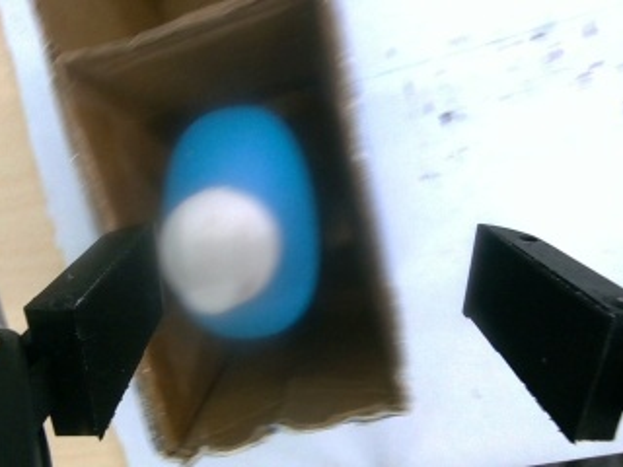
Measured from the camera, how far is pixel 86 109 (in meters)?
0.147

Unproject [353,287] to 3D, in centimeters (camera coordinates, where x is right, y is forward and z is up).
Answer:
(2.8, 29.8, -3.7)

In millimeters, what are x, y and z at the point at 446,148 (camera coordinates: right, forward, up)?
(91, 296, 58)

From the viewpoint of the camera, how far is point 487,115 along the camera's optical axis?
0.963 ft

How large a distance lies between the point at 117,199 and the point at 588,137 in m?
0.295

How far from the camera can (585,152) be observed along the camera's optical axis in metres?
0.295

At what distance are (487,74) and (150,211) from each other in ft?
0.778

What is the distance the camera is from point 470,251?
0.994 feet

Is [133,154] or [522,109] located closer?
[133,154]

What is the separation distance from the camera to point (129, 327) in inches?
3.29

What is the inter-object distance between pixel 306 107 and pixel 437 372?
20.8cm

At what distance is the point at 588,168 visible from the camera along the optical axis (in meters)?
0.296

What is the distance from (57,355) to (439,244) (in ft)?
0.885

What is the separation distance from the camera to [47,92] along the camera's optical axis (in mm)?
301

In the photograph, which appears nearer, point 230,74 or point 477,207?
point 230,74

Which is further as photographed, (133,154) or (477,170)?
(477,170)

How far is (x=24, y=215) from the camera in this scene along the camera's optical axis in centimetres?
31.5
